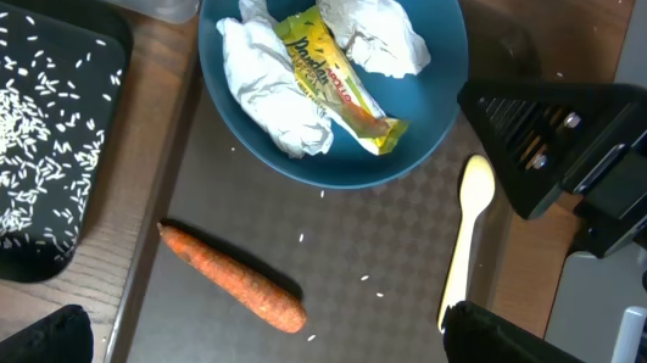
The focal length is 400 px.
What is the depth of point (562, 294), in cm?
37.1
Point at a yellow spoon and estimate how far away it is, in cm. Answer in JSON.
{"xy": [477, 189], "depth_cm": 34.8}
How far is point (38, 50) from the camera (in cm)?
27.9
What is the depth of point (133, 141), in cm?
29.6
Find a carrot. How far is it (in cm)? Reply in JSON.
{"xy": [260, 295], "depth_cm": 28.9}
